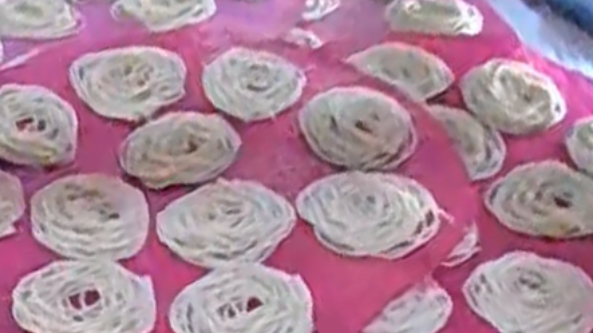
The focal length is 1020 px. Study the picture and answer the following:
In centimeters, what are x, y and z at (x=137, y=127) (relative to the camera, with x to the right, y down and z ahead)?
(-10.5, -2.6, 66.9)

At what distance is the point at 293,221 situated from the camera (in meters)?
0.598

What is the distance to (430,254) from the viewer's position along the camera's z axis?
0.596 metres

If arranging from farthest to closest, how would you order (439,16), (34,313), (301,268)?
1. (439,16)
2. (301,268)
3. (34,313)

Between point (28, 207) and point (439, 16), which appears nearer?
point (28, 207)

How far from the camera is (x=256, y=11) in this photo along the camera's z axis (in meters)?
0.800

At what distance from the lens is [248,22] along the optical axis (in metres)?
0.785

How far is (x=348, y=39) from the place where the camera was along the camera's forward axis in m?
0.804

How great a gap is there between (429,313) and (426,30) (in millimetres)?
325

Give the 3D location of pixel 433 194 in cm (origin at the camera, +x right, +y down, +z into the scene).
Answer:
(8.3, 1.8, 64.6)

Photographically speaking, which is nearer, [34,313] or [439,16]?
[34,313]

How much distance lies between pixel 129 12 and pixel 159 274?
290mm

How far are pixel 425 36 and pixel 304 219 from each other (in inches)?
10.76

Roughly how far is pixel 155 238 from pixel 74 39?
0.237 meters

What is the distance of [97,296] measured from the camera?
1.766 ft

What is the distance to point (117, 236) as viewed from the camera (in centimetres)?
58.1

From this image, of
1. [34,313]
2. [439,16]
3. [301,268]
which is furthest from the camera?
[439,16]

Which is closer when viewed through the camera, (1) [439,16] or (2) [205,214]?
(2) [205,214]

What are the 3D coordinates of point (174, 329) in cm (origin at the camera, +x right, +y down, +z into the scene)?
(-6.4, 8.6, 53.3)

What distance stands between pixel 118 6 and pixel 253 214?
0.888 ft

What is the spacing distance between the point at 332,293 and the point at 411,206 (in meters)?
0.093

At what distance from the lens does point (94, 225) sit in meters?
0.585

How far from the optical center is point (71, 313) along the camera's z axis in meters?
0.528
